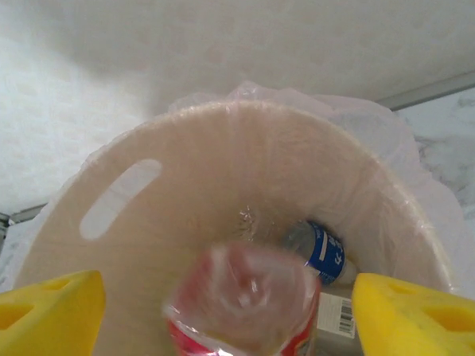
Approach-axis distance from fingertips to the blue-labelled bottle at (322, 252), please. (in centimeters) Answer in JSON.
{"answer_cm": 17.9}
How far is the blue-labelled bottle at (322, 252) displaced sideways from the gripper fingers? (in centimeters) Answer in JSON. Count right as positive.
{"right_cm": 9.3}
